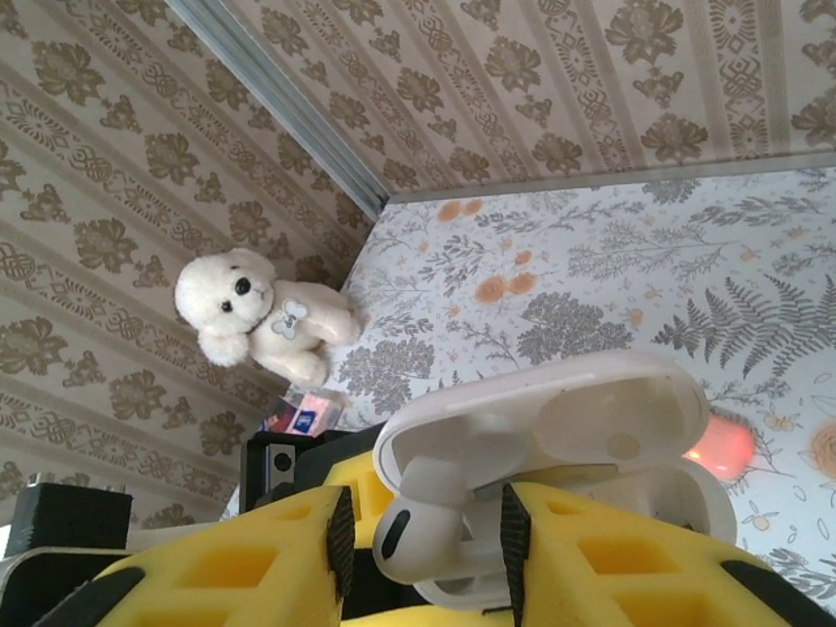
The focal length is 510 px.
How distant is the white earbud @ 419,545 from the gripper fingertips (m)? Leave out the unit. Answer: 0.009
